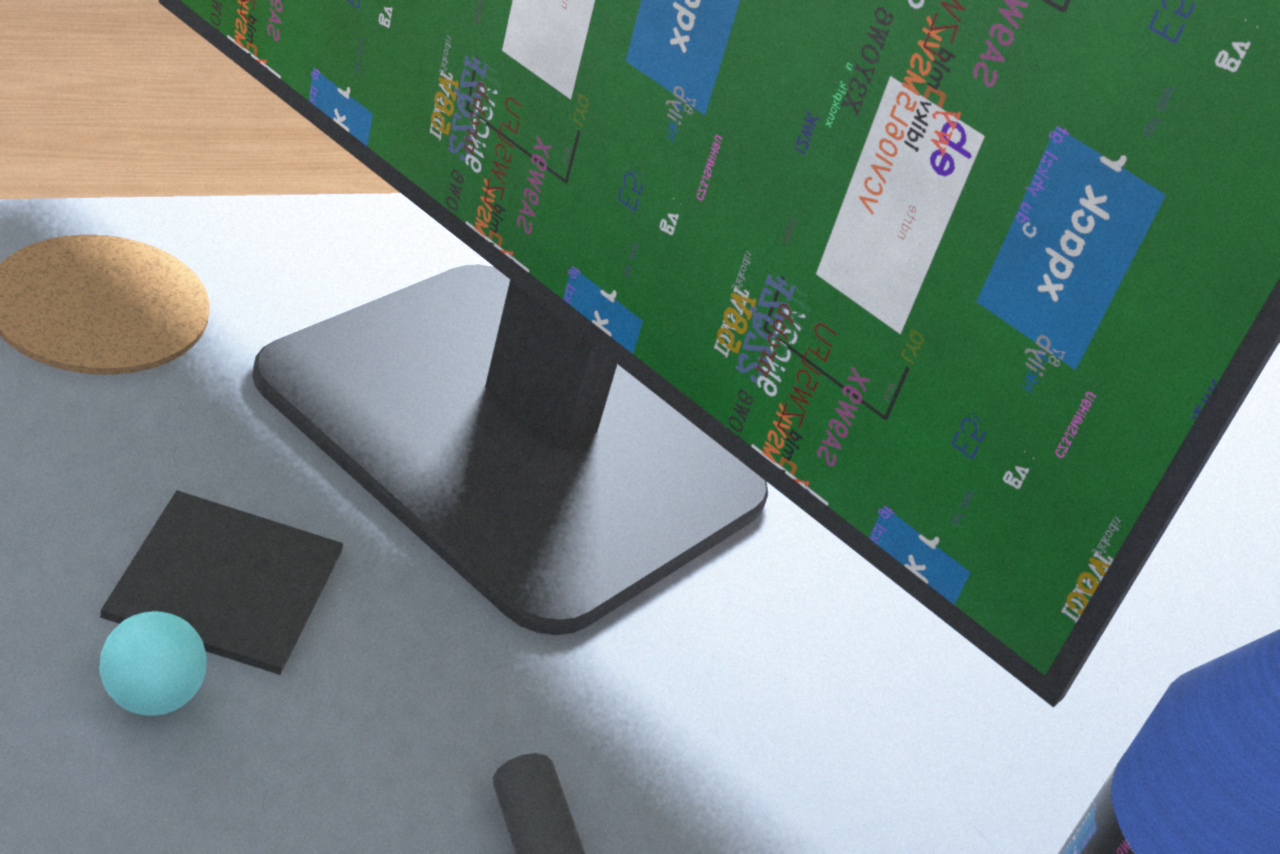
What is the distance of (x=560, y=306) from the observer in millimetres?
784

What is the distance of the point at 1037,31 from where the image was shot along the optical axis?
1.886 ft

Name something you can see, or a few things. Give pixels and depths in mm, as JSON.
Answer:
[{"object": "ball", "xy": [153, 663], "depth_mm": 653}, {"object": "coaster", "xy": [100, 304], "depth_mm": 846}]

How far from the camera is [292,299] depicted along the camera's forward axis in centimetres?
89.0

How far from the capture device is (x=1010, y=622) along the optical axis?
674mm

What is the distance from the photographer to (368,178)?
2109 millimetres

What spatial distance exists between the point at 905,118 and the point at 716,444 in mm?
278

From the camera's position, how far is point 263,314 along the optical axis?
0.875m

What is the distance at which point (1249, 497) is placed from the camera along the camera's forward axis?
95.8cm

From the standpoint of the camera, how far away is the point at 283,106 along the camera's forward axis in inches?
85.94

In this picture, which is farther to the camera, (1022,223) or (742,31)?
(742,31)

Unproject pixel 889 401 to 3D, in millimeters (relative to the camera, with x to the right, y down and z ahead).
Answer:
(97, -10, 675)

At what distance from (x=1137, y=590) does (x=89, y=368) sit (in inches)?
20.59

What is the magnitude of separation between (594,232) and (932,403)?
6.92 inches

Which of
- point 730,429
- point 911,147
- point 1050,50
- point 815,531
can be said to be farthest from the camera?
point 815,531

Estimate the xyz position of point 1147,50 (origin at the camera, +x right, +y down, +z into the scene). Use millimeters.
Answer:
(161, -119, 552)

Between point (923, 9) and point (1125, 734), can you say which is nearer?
point (923, 9)

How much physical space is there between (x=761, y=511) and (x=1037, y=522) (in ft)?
0.713
